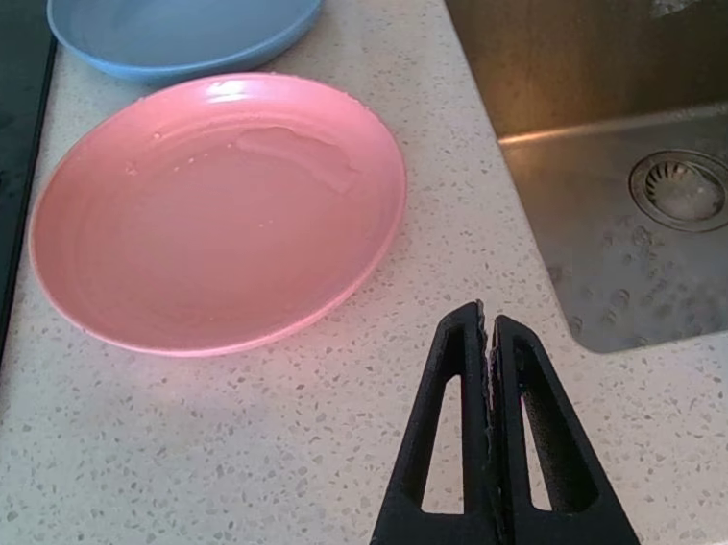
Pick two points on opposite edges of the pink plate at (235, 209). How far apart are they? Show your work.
Physical size ≈ 20.3 cm
Edge pixels: (38, 275), (401, 154)
Apparent size = sqrt((401 - 38)^2 + (275 - 154)^2) = 383 px
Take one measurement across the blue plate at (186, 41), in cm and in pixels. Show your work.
Physical size ≈ 15.8 cm
Edge pixels: (60, 41), (296, 41)
Apparent size = 296 - 60 = 236 px
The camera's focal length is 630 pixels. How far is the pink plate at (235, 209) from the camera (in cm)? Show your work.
Depth = focal length * physical size / apparent size = 630 * 20.3 / 383 = 33.4 cm
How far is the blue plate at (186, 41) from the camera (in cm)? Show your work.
Depth = focal length * physical size / apparent size = 630 * 15.8 / 236 = 42.2 cm
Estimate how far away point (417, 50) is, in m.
0.436
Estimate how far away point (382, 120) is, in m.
0.362
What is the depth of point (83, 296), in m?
0.321
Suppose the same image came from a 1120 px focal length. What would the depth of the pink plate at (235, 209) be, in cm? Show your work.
Depth = focal length * physical size / apparent size = 1120 * 20.3 / 383 = 59.4 cm
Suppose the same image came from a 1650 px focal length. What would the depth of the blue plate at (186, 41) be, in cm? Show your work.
Depth = focal length * physical size / apparent size = 1650 * 15.8 / 236 = 110.5 cm
